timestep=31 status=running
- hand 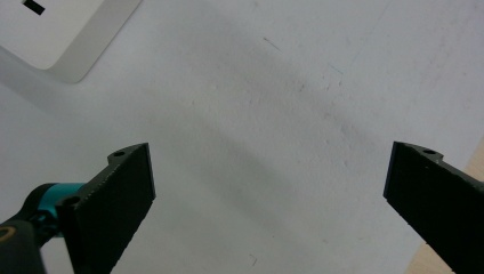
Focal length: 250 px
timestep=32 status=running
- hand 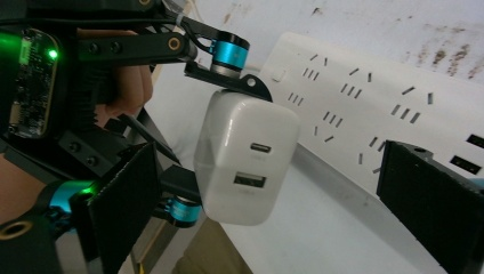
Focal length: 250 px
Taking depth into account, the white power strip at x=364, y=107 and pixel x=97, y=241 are 17.6 cm apart.
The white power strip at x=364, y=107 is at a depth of 17.8 cm.
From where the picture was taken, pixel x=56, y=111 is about 9.3 cm away.
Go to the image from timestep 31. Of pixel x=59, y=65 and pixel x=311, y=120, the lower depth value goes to pixel x=59, y=65.
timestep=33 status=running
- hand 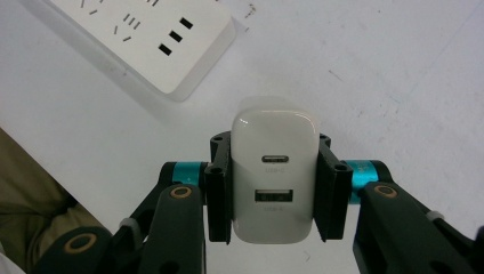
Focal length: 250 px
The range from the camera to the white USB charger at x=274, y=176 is 8.9 cm.
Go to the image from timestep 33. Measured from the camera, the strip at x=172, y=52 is 20.4 cm away.
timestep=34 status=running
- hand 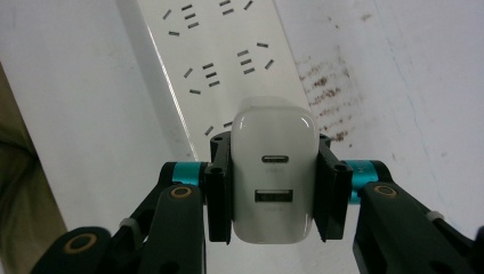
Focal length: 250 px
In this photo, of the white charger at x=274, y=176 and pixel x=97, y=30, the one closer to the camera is the white charger at x=274, y=176.
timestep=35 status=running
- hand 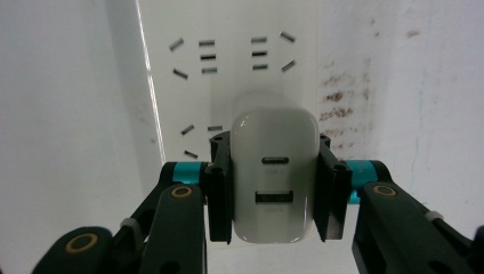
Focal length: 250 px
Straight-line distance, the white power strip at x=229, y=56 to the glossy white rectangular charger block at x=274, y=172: 6.4 cm.
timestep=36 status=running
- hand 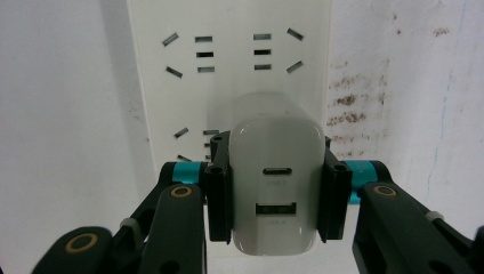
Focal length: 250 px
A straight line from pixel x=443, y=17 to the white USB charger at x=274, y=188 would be 13.7 cm long.
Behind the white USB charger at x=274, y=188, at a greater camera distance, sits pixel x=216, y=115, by 3.3 cm.
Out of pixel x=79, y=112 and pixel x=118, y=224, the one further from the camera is pixel x=118, y=224.
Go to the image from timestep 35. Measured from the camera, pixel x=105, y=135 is 15.6 cm away.
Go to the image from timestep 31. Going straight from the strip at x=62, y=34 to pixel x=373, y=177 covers 22.5 cm.
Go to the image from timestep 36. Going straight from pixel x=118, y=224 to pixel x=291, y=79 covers 14.8 cm.
